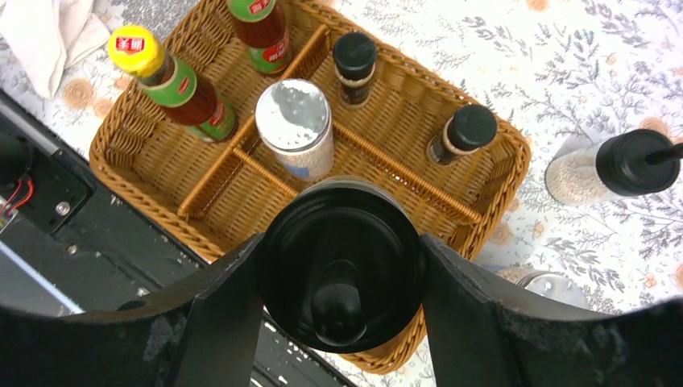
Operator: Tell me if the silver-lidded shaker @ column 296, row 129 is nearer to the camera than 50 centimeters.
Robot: yes
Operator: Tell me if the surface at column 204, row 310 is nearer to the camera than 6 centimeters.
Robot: no
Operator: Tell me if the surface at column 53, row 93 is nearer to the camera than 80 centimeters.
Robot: yes
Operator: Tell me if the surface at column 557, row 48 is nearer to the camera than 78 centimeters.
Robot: yes
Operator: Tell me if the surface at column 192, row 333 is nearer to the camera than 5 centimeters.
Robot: no
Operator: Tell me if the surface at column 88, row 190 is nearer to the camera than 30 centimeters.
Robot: no
